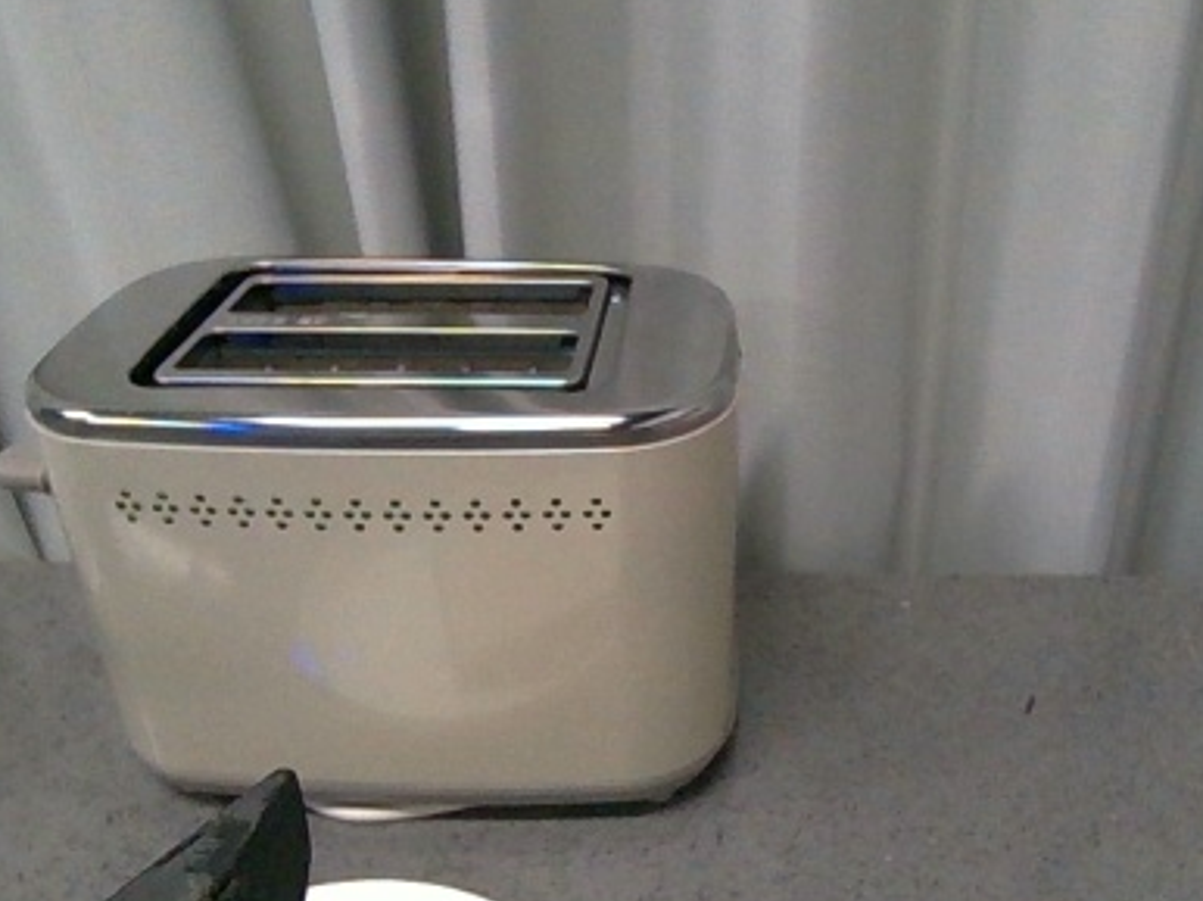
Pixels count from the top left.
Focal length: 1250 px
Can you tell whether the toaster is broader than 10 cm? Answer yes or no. yes
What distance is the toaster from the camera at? 41.7 cm
